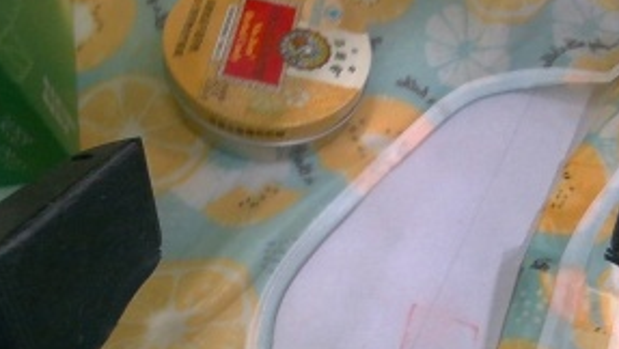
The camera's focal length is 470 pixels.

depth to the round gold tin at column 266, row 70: 6.3 inches.
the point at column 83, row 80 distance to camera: 6.8 inches.
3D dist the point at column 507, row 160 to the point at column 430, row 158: 1.3 inches.
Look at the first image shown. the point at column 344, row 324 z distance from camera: 5.6 inches.
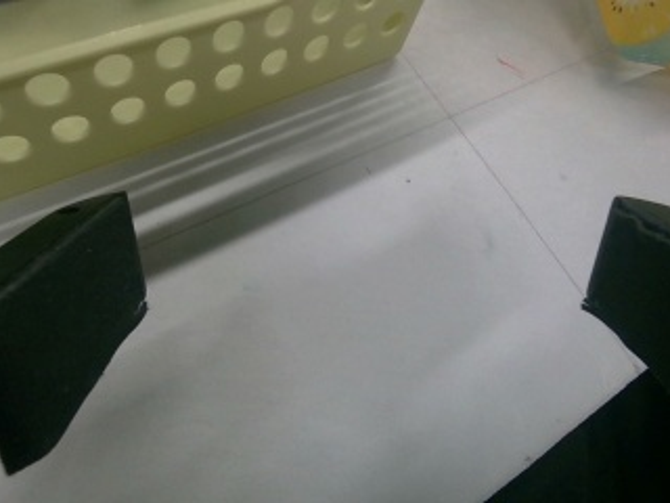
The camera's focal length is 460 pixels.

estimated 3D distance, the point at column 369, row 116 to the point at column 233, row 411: 4.3 inches.
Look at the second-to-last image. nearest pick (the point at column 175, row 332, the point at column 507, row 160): The point at column 175, row 332.
